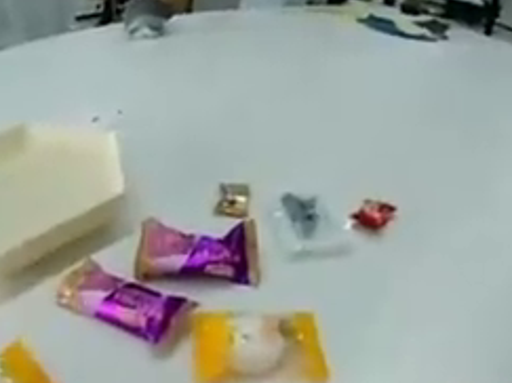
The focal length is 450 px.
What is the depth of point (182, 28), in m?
0.94
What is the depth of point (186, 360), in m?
0.23
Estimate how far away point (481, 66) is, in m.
1.01
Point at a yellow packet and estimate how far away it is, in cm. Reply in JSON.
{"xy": [239, 346], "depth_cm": 22.5}
